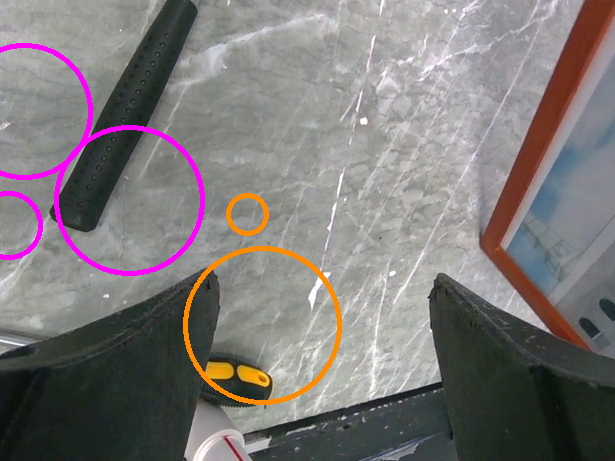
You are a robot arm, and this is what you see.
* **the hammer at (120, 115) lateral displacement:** Left by 10.3 cm.
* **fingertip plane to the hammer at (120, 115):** 9.1 cm.
